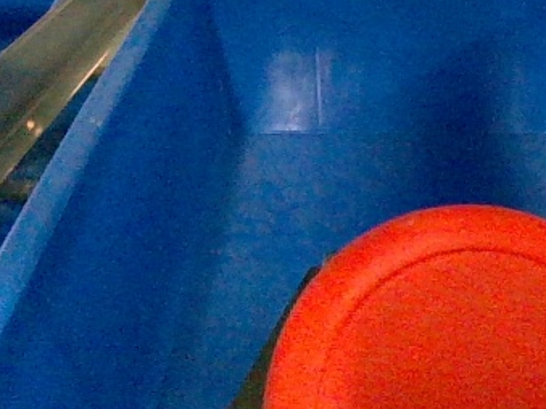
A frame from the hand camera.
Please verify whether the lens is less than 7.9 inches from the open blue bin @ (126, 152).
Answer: no
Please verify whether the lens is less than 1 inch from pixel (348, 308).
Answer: no
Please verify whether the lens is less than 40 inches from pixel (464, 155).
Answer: yes
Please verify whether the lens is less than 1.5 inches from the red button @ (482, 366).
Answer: no
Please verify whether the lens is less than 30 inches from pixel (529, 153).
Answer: yes
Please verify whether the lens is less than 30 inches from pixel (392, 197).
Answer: yes
